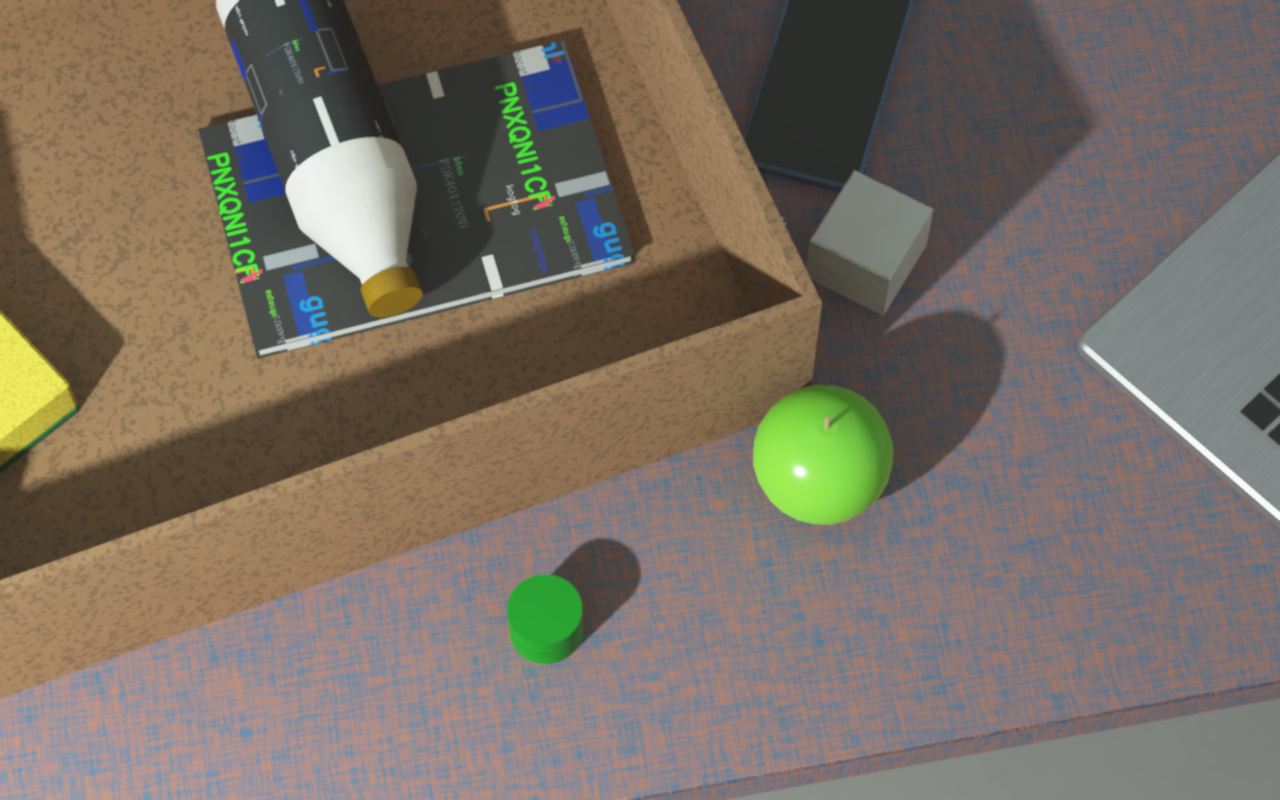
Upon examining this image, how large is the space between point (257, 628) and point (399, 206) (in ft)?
0.769

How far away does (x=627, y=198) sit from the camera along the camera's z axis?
154.3 centimetres

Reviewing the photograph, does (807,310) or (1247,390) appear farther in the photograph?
(1247,390)

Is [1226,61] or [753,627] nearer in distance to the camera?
[753,627]

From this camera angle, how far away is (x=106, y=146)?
61.28 inches

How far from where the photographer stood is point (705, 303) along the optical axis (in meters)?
1.514

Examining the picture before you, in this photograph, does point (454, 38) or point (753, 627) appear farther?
point (454, 38)

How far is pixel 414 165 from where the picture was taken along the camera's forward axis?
5.053ft

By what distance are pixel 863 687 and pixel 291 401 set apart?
34.1cm

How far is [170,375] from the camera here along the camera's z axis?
4.904 ft

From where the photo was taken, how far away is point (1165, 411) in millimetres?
1477

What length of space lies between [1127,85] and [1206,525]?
0.893 ft

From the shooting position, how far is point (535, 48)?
1574 mm

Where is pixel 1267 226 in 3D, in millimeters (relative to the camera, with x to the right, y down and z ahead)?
(344, -95, 1526)

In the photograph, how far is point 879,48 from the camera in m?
1.580

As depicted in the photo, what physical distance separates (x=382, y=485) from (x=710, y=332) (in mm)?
179

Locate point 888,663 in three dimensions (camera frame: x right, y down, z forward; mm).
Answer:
(128, 135, 1428)
